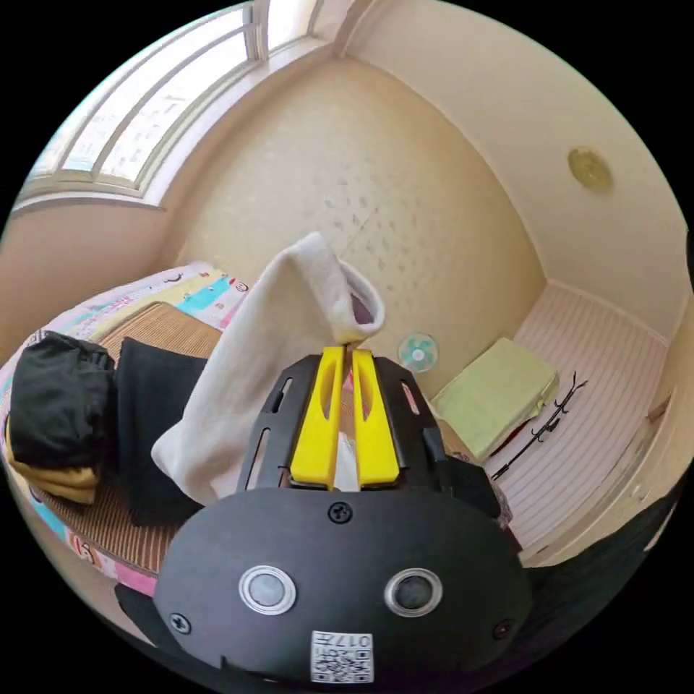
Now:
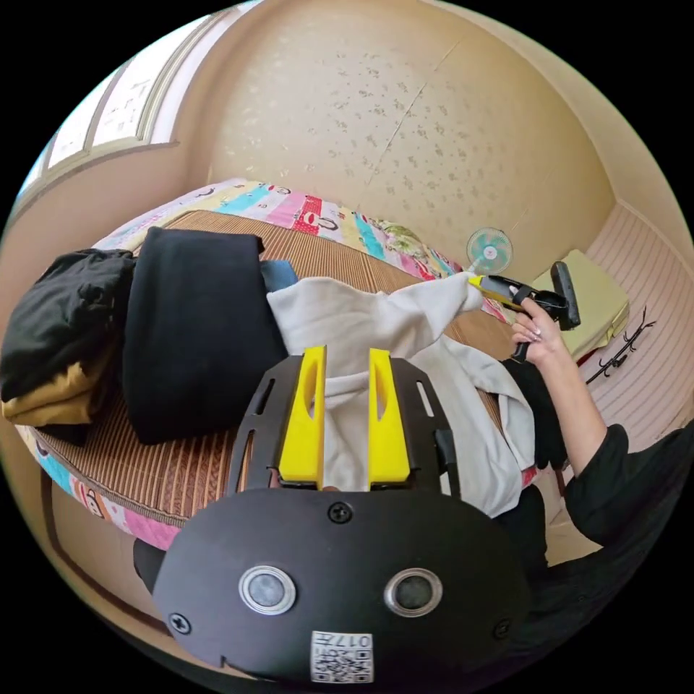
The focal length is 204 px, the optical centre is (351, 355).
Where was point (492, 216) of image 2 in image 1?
[425, 320]
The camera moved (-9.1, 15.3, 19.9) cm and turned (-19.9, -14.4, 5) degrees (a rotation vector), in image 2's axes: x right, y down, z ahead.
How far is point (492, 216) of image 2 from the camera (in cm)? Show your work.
Match in image 1: (425, 320)
Lens distortion: too large to triangulate
Depth ≈ 120.7 cm
